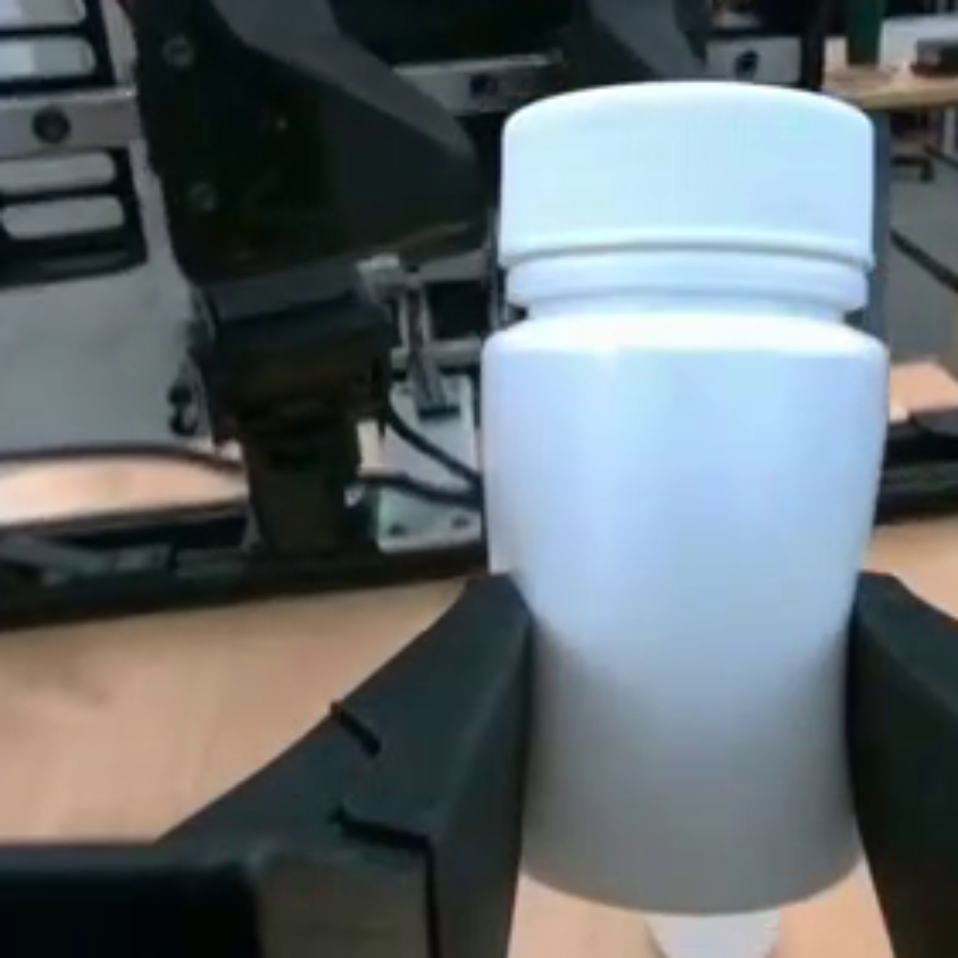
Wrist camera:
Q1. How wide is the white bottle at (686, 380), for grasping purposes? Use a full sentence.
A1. The estimated width of the white bottle at (686, 380) is 0.035 metres.

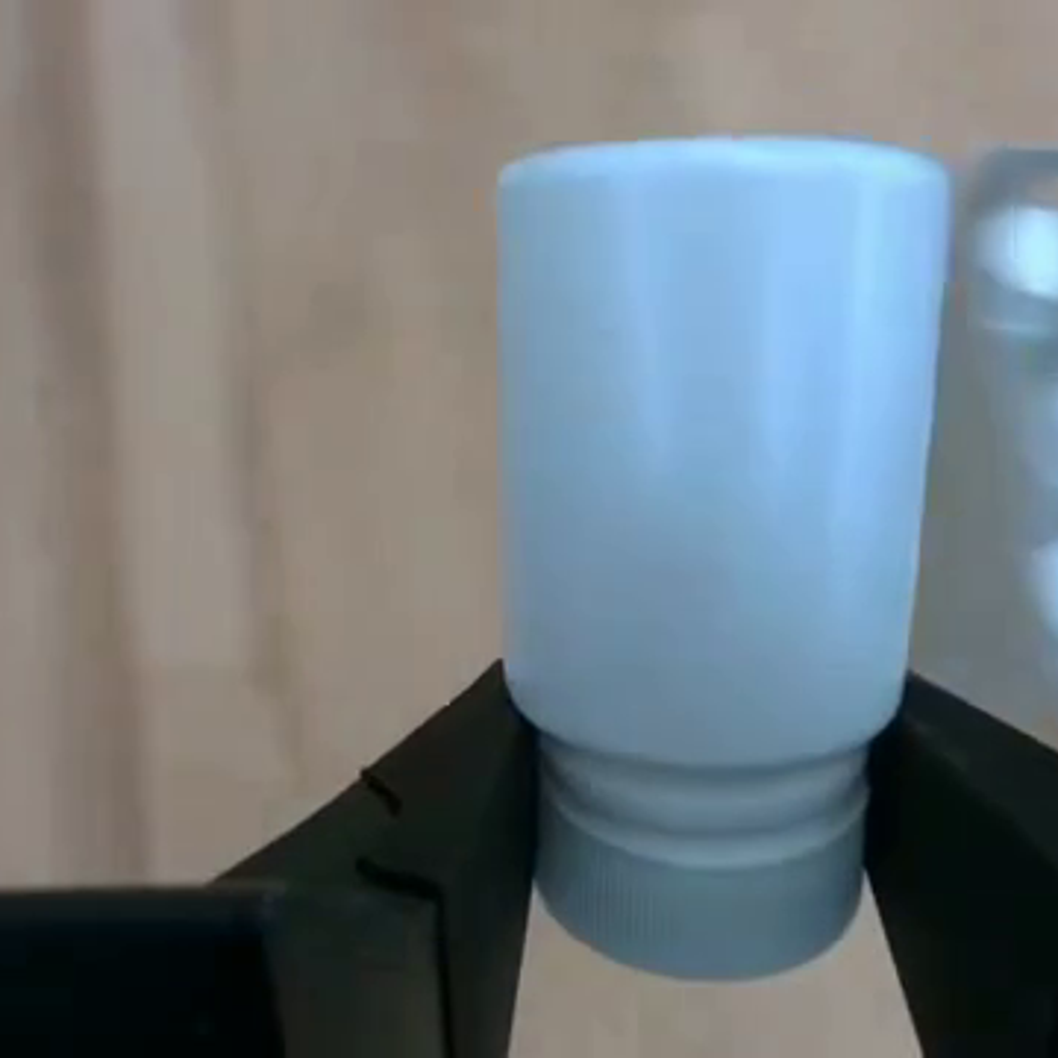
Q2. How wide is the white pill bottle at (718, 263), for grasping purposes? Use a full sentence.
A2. The estimated width of the white pill bottle at (718, 263) is 0.035 metres.

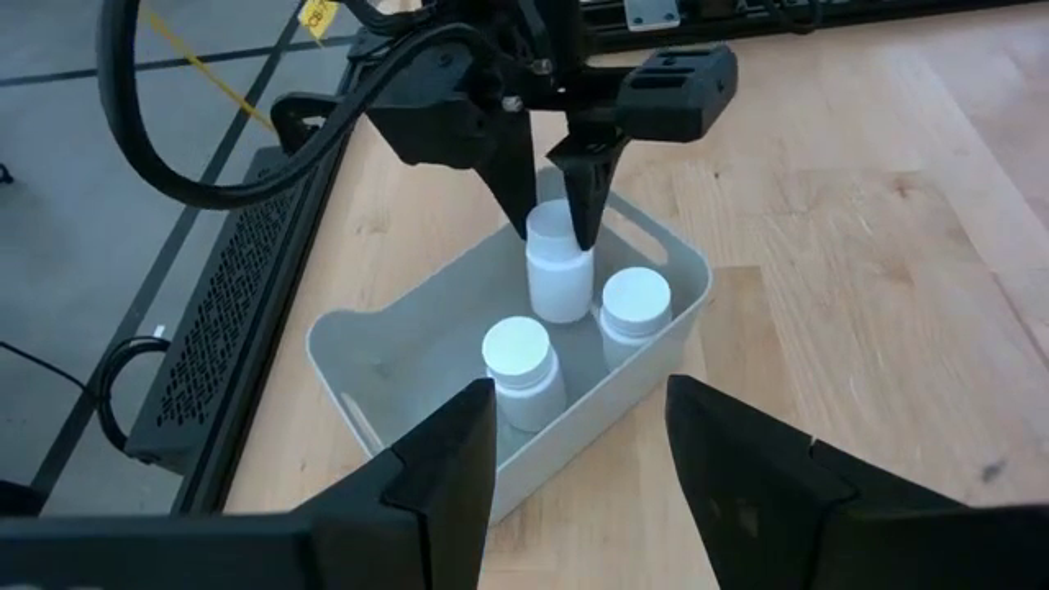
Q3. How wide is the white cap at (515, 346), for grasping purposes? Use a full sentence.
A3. The estimated width of the white cap at (515, 346) is 0.034 metres.

